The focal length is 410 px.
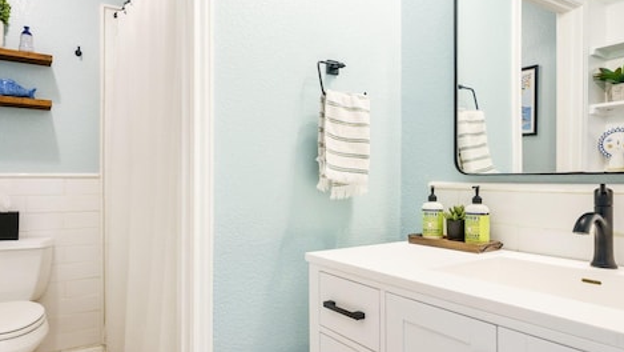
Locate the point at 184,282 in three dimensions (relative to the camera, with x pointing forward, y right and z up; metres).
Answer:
(1.30, -0.42, -0.35)

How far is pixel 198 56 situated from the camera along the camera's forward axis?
1.29 metres

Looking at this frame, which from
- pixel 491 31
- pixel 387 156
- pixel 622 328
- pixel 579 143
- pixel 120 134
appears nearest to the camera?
pixel 622 328

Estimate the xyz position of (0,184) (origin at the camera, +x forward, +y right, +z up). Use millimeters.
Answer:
(2123, -1748, -48)

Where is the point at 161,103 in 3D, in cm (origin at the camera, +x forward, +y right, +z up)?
(165, -63, 30)

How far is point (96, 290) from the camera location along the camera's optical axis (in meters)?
2.40

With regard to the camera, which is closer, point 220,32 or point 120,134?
point 220,32

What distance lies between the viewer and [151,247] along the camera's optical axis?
175 cm

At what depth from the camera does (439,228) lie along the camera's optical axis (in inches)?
59.0

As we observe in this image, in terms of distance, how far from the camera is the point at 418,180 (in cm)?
171

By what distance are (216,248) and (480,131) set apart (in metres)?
1.01

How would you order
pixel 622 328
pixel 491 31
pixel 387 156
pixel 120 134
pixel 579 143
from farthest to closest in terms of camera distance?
1. pixel 120 134
2. pixel 387 156
3. pixel 491 31
4. pixel 579 143
5. pixel 622 328

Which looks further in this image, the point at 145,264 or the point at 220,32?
the point at 145,264

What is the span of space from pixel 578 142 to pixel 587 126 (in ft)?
0.16

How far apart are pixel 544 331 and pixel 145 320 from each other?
1584 mm

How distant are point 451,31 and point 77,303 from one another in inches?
97.1

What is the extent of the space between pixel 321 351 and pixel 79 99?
6.92 feet

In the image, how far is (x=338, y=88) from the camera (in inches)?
63.9

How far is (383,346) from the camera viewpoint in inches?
40.2

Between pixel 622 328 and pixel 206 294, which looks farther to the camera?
pixel 206 294

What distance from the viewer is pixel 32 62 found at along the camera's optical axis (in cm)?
218

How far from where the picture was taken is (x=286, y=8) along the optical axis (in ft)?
4.85

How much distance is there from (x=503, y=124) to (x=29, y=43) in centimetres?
240
